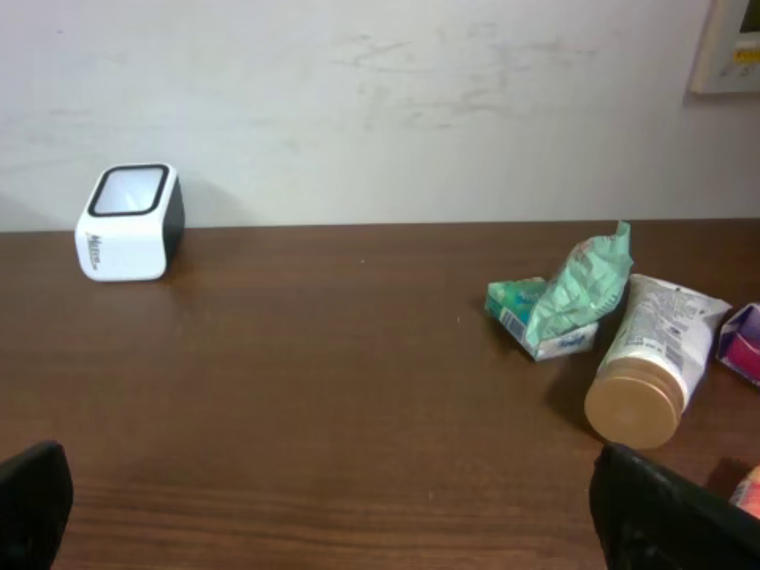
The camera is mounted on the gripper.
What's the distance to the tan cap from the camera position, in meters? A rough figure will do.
0.29 m

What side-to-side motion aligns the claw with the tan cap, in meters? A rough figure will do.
0.18 m right

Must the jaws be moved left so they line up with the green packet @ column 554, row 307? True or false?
false

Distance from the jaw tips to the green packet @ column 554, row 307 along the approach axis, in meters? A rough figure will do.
0.25 m

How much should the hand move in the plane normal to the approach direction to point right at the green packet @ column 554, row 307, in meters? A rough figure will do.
0.16 m right and 0.09 m down

